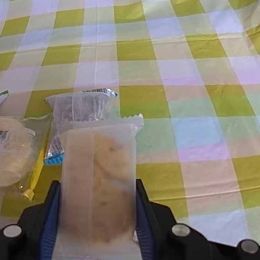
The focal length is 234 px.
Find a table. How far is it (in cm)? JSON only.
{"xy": [212, 69], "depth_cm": 29.1}
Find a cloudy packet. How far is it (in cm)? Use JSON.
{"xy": [98, 179], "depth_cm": 11.1}
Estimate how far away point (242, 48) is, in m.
0.30
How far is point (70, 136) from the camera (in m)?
0.13
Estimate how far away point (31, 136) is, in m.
0.20
